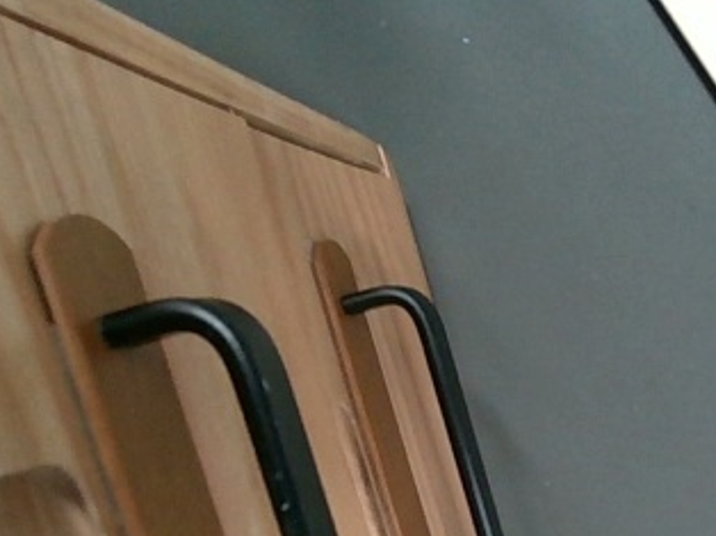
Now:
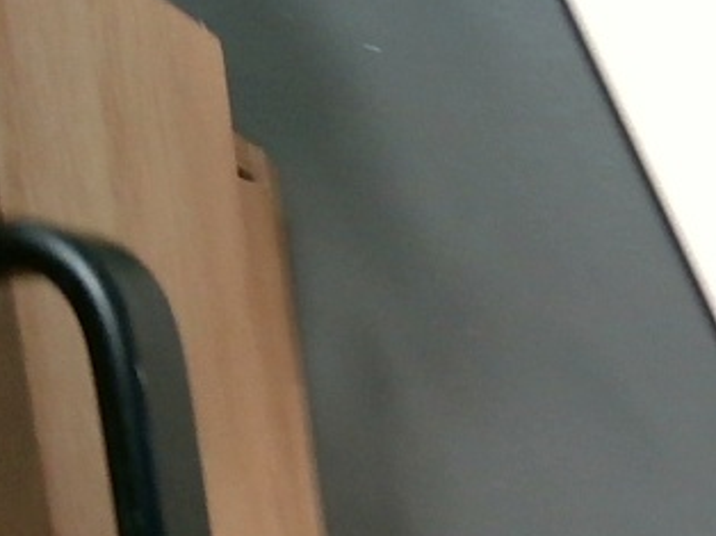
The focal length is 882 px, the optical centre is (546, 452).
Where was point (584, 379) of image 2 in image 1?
[695, 300]
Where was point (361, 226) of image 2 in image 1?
[477, 198]
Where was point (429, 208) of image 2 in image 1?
[536, 171]
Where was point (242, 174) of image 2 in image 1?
[367, 167]
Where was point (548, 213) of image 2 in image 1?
[642, 158]
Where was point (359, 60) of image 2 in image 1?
[454, 50]
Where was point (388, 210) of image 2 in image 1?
[499, 180]
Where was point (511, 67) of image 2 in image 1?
[591, 33]
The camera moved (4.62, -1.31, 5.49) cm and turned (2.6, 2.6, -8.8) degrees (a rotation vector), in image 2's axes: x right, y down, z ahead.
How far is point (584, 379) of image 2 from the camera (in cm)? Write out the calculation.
Match in image 1: (695, 300)
Lens distortion: small
Without the rotation = (695, 300) rotated by (-2.6, -2.6, 8.8) degrees = (672, 363)
Disparity in x = 672 - 584 = 88 px
Pixels from centre = 672 - 546 = 126 px
Depth = (focal length × move right - pixels from centre × move ahead) / disparity = (882 × 4.62 - 126 × 5.49) / 88 = (4074.84 - 691.74) / 88 = 3383.1 / 88 = 38.4 cm
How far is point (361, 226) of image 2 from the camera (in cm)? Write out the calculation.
Match in image 1: (477, 198)
Lens distortion: small
Without the rotation = (477, 198) rotated by (-2.6, -2.6, 8.8) degrees = (474, 229)
Disparity in x = 474 - 361 = 113 px
Pixels from centre = 474 - 546 = -72 px
Depth = (focal length × move right - pixels from centre × move ahead) / disparity = (882 × 4.62 - (-72) × 5.49) / 113 = (4074.84 - (-395.28)) / 113 = 4470.12 / 113 = 39.6 cm
